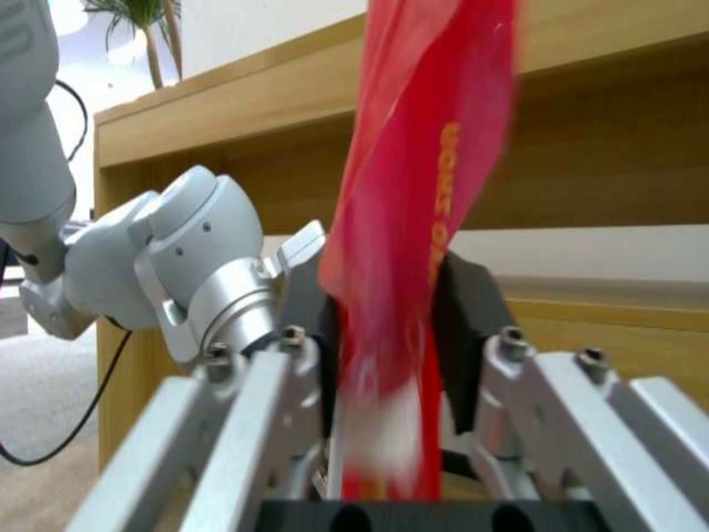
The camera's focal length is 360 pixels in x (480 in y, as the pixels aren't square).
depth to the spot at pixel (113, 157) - 81 cm.
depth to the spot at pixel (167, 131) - 70 cm.
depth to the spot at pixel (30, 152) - 35 cm.
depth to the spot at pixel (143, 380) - 95 cm.
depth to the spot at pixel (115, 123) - 80 cm.
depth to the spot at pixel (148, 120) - 74 cm.
